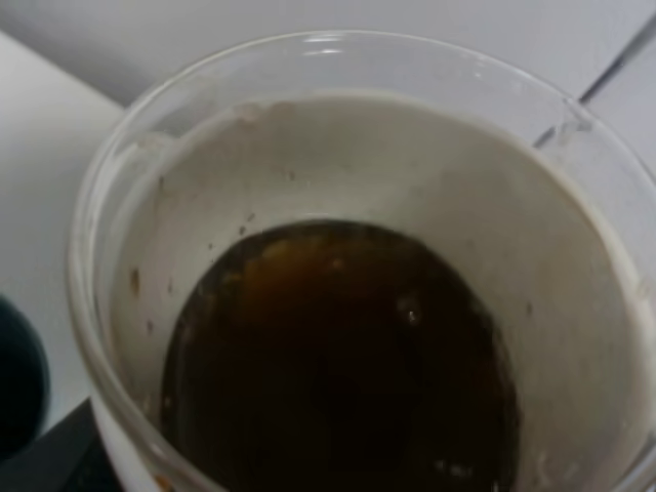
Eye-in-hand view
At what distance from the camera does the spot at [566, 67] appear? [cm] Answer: 27.0 centimeters from the camera.
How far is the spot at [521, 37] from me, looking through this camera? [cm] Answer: Looks like 26.9 centimeters.
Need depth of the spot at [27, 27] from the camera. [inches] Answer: Close to 13.2 inches.
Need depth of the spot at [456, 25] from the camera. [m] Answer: It's roughly 0.277 meters from the lens.
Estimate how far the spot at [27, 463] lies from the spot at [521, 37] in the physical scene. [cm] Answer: Looks like 25.4 centimeters.
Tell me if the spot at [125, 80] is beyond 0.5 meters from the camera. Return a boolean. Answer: false
